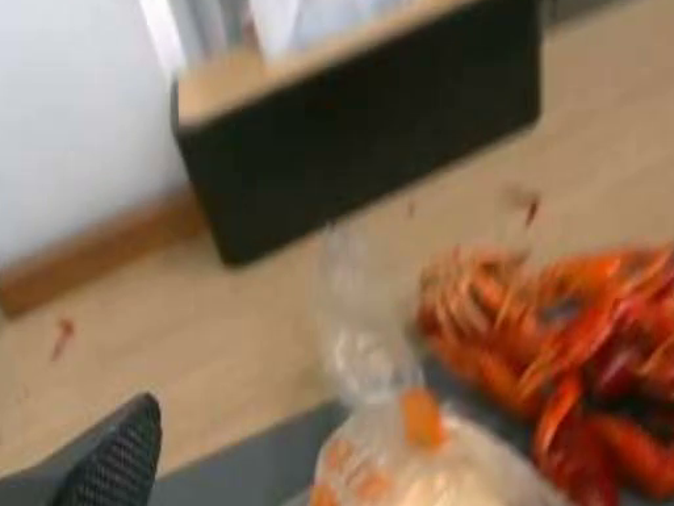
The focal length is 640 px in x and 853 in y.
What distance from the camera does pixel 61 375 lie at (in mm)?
509

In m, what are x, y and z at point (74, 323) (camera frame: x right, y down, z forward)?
(-0.223, 0.046, 0.556)

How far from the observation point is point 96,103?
550 mm

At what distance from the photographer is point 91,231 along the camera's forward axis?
582 millimetres

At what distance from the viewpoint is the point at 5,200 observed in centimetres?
55.4

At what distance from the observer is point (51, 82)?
53.8cm

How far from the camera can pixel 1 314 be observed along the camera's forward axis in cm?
58.8

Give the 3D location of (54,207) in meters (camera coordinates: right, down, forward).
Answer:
(-0.240, -0.028, 0.563)

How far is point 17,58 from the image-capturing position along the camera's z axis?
529mm

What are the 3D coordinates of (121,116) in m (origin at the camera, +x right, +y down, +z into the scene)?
(-0.181, -0.085, 0.560)

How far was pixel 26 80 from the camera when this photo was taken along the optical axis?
0.53m

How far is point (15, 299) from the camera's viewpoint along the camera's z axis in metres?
0.57
